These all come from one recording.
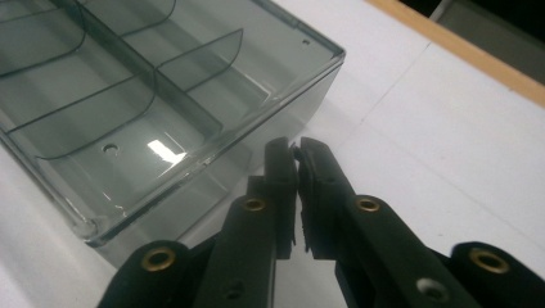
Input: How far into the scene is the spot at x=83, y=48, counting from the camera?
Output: approx. 0.158 m
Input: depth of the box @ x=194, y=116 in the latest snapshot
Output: approx. 0.148 m
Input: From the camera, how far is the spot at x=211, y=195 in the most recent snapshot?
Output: approx. 0.113 m
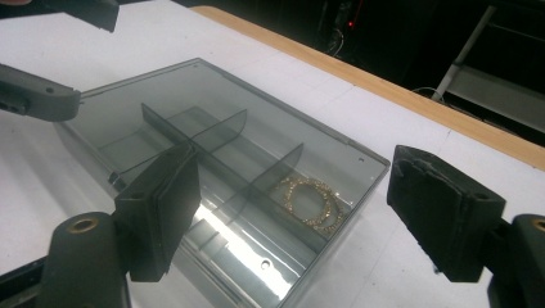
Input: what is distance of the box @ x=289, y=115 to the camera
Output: approx. 0.208 m
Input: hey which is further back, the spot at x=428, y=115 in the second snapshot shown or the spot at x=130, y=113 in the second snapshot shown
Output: the spot at x=428, y=115 in the second snapshot shown
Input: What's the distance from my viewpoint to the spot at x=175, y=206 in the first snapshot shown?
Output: approx. 0.086 m
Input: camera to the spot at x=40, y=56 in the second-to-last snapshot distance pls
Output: approx. 0.148 m
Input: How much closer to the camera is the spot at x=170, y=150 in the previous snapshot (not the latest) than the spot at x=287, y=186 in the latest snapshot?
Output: 0.075 m
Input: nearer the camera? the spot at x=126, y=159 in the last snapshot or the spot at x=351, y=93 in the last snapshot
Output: the spot at x=126, y=159 in the last snapshot
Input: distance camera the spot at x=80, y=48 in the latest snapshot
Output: approx. 0.332 m
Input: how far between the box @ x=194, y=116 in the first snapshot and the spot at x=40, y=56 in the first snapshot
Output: approx. 0.088 m
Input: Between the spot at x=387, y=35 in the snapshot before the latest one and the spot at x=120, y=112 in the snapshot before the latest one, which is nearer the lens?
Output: the spot at x=120, y=112 in the snapshot before the latest one
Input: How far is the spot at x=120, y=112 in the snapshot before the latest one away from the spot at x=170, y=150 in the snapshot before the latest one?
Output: approx. 0.034 m
